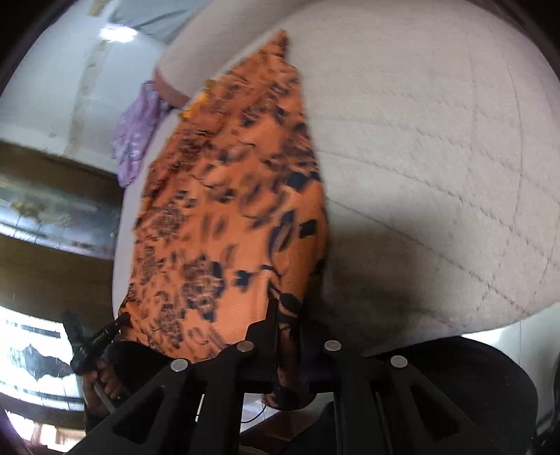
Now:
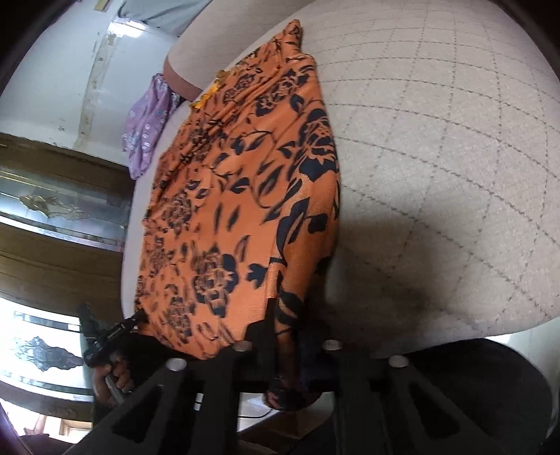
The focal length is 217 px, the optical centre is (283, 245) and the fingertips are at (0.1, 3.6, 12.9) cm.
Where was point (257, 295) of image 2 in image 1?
[244, 300]
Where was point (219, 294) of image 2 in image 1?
[207, 300]
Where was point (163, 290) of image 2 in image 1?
[154, 297]
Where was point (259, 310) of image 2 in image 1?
[247, 314]
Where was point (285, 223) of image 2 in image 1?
[273, 233]
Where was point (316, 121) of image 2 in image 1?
[299, 135]
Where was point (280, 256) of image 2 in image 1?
[270, 264]
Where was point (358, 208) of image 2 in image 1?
[339, 218]
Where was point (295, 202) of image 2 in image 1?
[283, 213]
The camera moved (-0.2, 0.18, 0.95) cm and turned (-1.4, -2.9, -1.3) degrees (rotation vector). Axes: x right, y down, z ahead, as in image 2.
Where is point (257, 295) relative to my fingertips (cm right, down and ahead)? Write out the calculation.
Match in image 1: (244, 300)
Lens distortion: small
With the camera's turn undone = (244, 300) rotated by (1.4, 2.9, 1.3) degrees = (254, 293)
Parallax in x = 254 - 257 = -3 px, too small to triangulate
Estimated depth ~ 13.6 cm
Right of the camera = (x - centre x) * depth / focal length = (257 - 283) * 13.6 / 217 = -1.6 cm
Down from the camera = (y - centre y) * depth / focal length = (295 - 245) * 13.6 / 217 = 3.1 cm
Offset = (right, down, depth) - fingertips = (-1.6, 3.1, 13.6) - (0.1, 3.6, 12.9) = (-1.7, -0.5, 0.7) cm
If I closed now, would that point be between the fingertips? maybe
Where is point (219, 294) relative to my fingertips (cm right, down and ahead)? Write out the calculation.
Match in image 1: (207, 300)
Lens distortion: small
With the camera's turn undone = (207, 300) rotated by (1.4, 2.9, 1.3) degrees = (218, 292)
Parallax in y = 292 - 294 = -2 px, too small to triangulate
Estimated depth ~ 16.7 cm
Right of the camera ~ -5.2 cm
Down from the camera ~ 3.9 cm
Offset = (right, down, depth) - fingertips = (-5.2, 3.9, 16.7) - (0.1, 3.6, 12.9) = (-5.3, 0.3, 3.8) cm
If I closed now, would that point be between the fingertips? no
